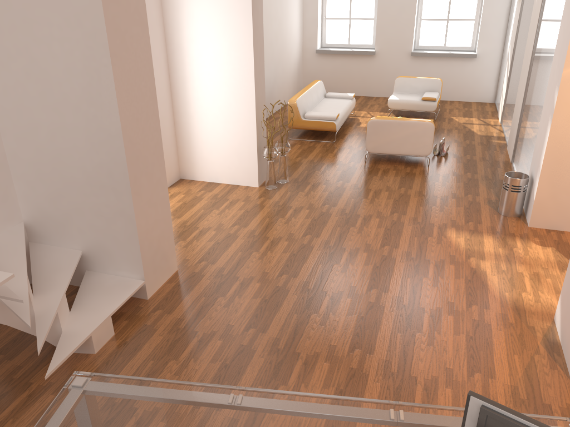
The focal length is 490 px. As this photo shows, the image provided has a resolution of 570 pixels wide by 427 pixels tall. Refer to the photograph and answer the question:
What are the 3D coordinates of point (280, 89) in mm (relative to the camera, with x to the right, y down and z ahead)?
(-98, -2553, 10176)

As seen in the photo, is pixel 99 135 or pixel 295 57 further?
pixel 295 57

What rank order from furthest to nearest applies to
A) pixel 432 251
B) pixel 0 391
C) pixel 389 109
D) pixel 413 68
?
pixel 413 68 → pixel 389 109 → pixel 432 251 → pixel 0 391

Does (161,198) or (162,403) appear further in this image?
(161,198)

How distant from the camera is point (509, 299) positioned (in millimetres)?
4038

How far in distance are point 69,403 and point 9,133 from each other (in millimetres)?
2542

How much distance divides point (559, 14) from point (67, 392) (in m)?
5.60

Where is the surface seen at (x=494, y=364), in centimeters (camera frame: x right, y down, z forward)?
(142, 103, 336)

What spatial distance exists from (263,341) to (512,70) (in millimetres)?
7084

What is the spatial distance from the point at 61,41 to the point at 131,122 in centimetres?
68

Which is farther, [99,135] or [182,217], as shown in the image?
[182,217]

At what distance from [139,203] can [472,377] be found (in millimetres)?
2685

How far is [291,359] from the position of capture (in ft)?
11.2

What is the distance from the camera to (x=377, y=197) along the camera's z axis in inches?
236

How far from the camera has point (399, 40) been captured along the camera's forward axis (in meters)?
10.6

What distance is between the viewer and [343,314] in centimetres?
389

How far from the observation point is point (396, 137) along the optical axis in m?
6.84

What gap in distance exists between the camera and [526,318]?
3.82 meters

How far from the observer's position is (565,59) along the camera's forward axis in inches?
178

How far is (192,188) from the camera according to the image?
20.7 ft

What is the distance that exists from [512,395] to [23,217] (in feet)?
13.0

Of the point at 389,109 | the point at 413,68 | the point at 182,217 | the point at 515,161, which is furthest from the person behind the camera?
the point at 413,68

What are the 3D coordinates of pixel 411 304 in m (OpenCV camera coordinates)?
(1.02, 0.74, 3.99)
